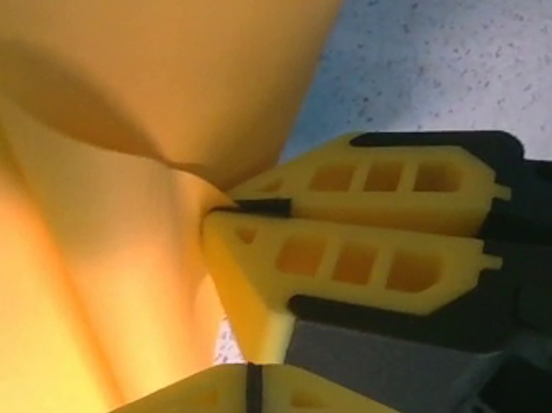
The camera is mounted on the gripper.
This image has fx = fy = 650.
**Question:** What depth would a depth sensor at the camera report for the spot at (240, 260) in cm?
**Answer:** 13.4 centimeters

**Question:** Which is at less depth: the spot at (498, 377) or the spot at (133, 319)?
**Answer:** the spot at (498, 377)

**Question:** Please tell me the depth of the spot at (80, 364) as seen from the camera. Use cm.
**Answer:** 14.0 centimeters

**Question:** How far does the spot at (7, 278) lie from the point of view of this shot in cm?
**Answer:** 11.8 centimeters

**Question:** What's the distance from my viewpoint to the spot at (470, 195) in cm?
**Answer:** 13.3 centimeters

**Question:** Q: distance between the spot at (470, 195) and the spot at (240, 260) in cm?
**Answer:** 4.9 centimeters

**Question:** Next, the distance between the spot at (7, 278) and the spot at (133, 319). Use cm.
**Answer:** 3.1 centimeters

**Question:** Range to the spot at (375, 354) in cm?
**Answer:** 11.8 centimeters

